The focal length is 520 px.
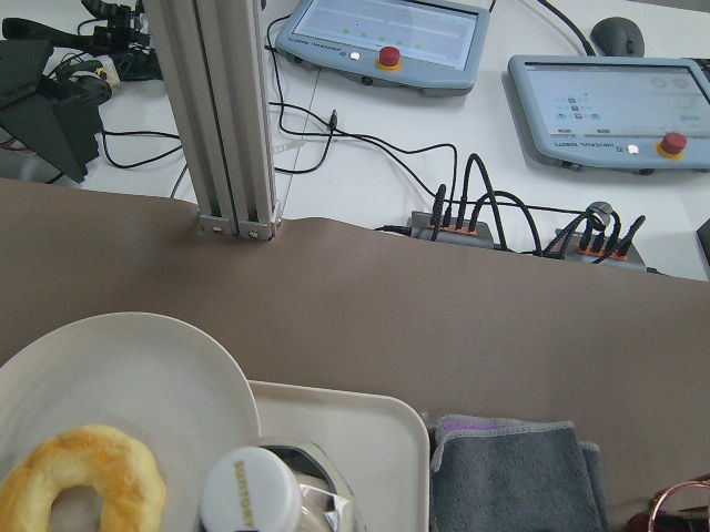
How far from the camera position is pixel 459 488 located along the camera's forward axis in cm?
35.3

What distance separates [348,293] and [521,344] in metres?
0.152

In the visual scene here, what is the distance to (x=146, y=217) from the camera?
18.55 inches

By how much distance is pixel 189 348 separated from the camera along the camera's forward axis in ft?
1.233

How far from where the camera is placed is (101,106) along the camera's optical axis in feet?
2.284

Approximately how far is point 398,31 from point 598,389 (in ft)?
1.980

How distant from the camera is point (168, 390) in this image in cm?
37.4

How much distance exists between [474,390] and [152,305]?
270mm

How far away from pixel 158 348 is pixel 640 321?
0.403m

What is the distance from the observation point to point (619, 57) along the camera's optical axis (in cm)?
78.7

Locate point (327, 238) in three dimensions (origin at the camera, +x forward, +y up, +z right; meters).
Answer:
(0.473, 0.028, -0.025)

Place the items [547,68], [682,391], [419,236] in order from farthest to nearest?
1. [547,68]
2. [419,236]
3. [682,391]

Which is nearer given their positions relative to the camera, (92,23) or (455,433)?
(455,433)

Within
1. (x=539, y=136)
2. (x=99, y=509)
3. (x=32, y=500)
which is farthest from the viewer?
(x=539, y=136)

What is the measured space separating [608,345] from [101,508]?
1.325 ft

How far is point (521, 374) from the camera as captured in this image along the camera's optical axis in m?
0.418

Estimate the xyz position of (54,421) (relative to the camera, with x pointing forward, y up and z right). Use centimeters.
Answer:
(35.9, -10.7, -21.0)

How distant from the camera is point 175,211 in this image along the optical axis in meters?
0.476

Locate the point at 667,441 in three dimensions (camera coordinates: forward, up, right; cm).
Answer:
(39.6, -13.3, 24.0)

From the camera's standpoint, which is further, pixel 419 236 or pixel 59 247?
pixel 419 236

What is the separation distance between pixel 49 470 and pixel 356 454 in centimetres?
19.8

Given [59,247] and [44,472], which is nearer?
[44,472]

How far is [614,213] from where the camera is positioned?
1.815 ft
